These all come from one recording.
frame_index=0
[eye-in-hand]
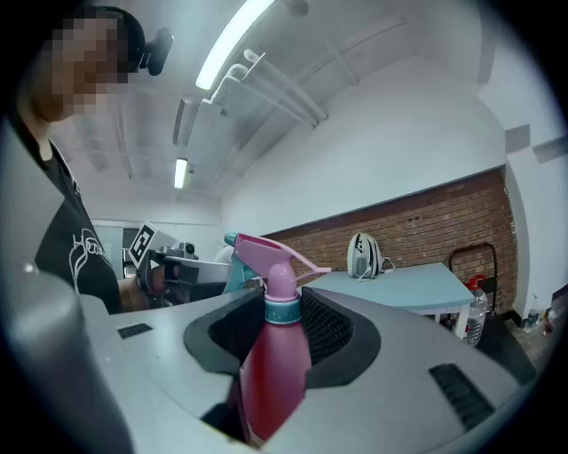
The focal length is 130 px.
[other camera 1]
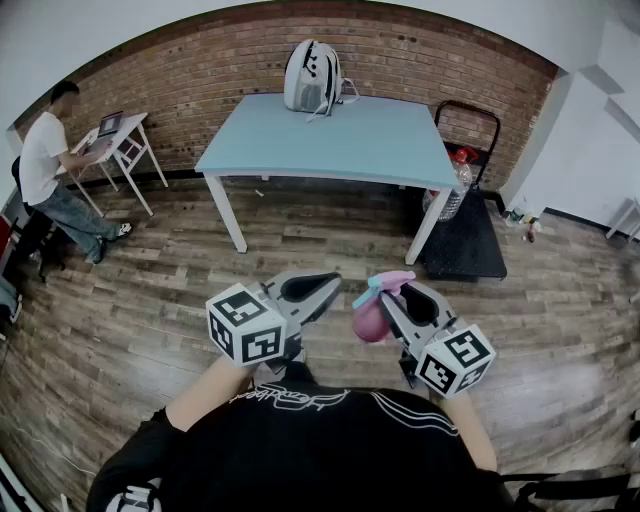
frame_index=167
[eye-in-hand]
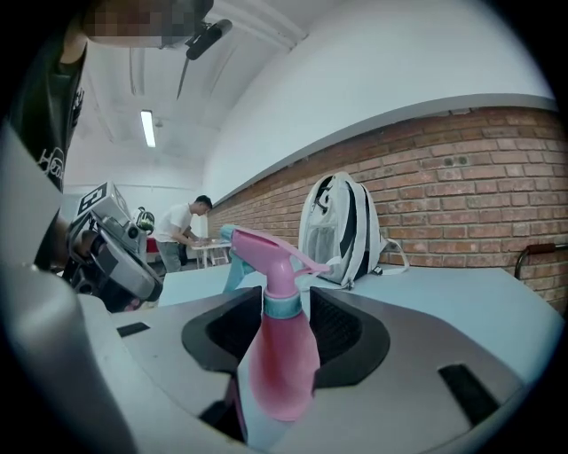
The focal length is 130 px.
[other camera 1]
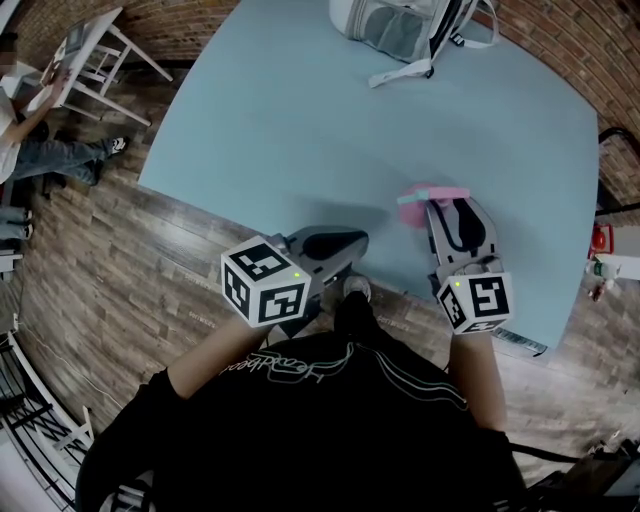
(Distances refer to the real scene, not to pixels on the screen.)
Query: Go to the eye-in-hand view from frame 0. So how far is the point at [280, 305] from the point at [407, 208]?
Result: 1.54m
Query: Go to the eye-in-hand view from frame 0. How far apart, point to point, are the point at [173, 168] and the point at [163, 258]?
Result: 3.60m
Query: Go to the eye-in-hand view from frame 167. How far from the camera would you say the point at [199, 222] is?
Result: 3.32m
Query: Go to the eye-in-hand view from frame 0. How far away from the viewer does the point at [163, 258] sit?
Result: 0.15m
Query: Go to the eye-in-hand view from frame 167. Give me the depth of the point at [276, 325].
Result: 0.09m
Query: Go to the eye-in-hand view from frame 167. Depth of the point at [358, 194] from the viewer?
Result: 0.41m
